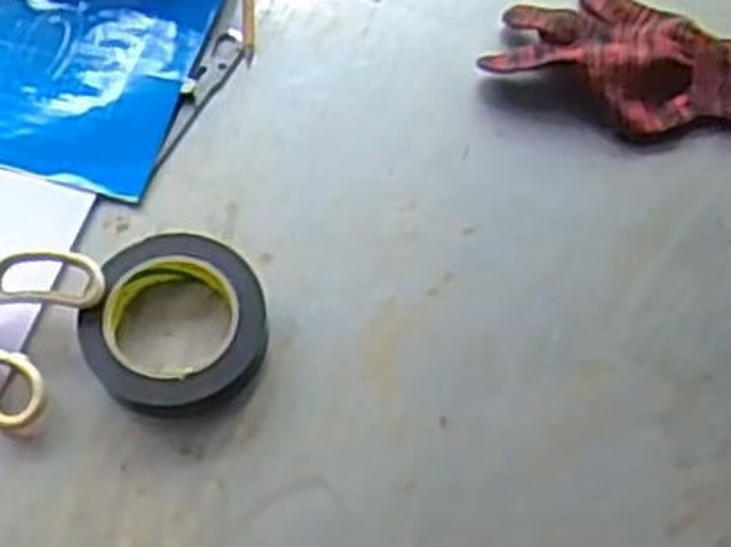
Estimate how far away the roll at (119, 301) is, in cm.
70.7
